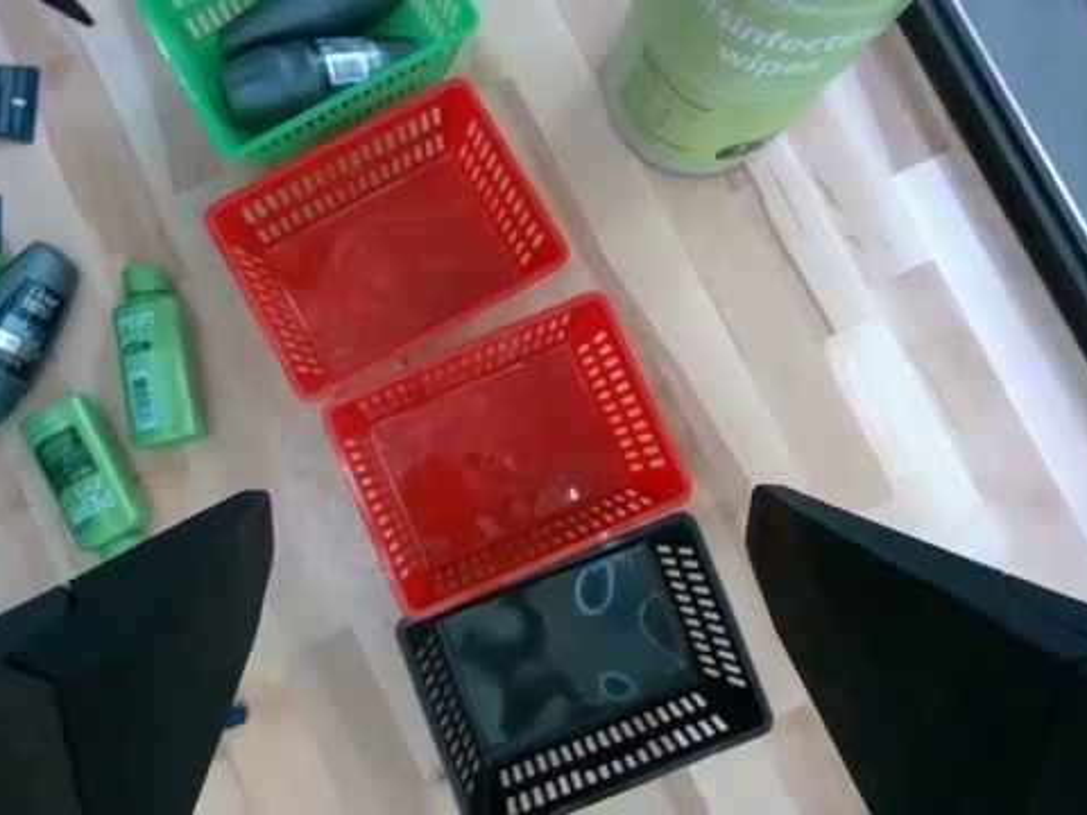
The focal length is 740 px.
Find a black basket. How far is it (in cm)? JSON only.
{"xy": [587, 657], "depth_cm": 40.0}
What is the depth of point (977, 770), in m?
0.068
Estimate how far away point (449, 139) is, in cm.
41.2
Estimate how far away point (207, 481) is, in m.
0.409
